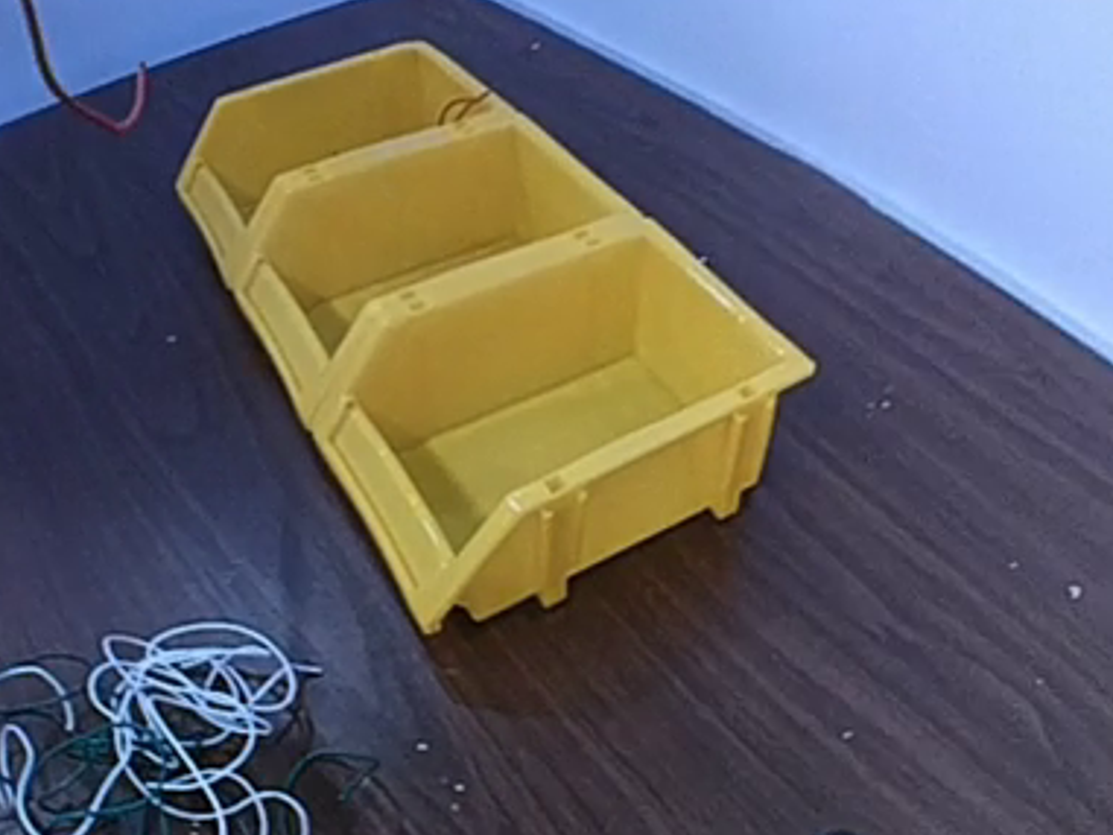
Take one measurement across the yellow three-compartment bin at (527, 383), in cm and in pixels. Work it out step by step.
True span ≈ 18.1 cm
Edges: (298, 408), (638, 214)
Span in the image = √((638 - 298)² + (408 - 214)²) = 391 px
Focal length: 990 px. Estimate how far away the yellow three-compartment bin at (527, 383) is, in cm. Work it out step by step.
Distance = focal length · true span / span in the image = 990 · 18.1 / 391 = 45.8 cm
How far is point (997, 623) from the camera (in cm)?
37.2
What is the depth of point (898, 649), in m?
0.37
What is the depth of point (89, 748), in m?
0.35
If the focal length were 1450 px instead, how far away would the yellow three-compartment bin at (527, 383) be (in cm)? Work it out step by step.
Distance = focal length · true span / span in the image = 1450 · 18.1 / 391 = 67.1 cm
